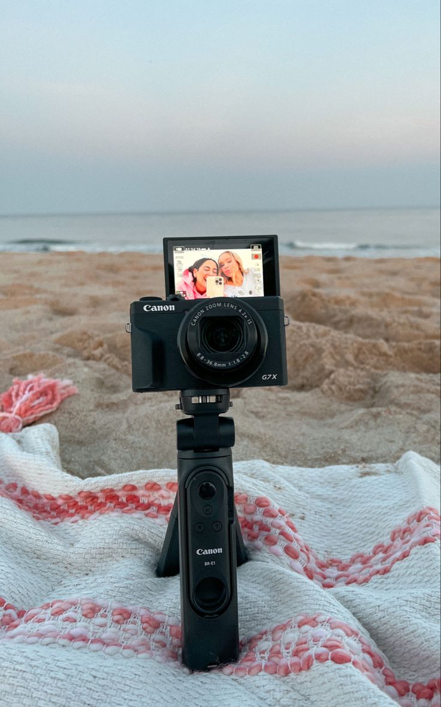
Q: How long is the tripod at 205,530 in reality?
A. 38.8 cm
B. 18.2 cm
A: B. 18.2 cm
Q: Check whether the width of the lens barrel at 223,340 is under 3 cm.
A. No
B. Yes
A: A. No
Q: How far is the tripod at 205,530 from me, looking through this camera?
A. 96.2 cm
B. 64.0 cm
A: B. 64.0 cm
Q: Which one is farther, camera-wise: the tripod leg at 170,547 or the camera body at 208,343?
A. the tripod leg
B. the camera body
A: A. the tripod leg
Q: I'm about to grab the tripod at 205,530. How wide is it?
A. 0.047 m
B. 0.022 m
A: A. 0.047 m
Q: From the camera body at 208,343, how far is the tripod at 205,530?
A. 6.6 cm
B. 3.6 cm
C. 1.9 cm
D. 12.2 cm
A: D. 12.2 cm
